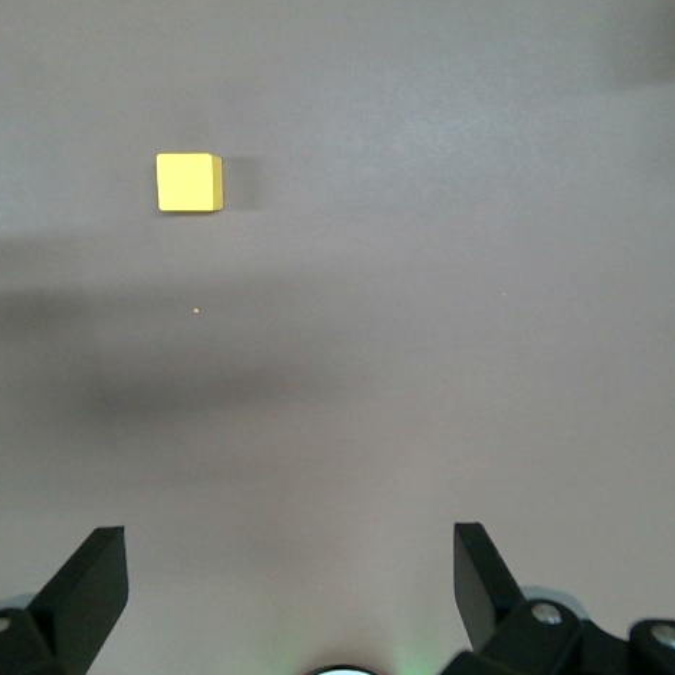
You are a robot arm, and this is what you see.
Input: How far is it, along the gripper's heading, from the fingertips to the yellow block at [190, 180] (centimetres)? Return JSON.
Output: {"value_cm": 34.7}
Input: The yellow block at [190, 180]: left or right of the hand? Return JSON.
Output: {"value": "left"}
